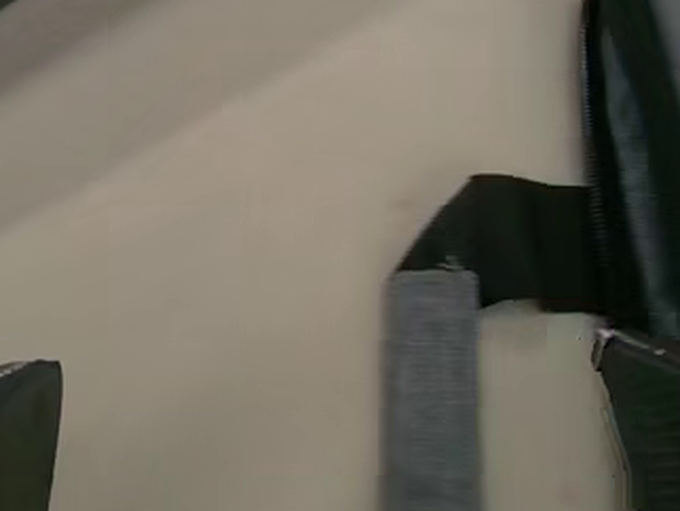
additional distance the surface at (463, 265) beyond the surface at (376, 450) (inches): 1
depth to the surface at (336, 501) (inches): 6
the surface at (619, 243) z distance from camera (inches): 8
greater camera distance (the surface at (674, 281), the surface at (569, 15)): surface at (569, 15)
depth of the surface at (102, 138) (inches): 7
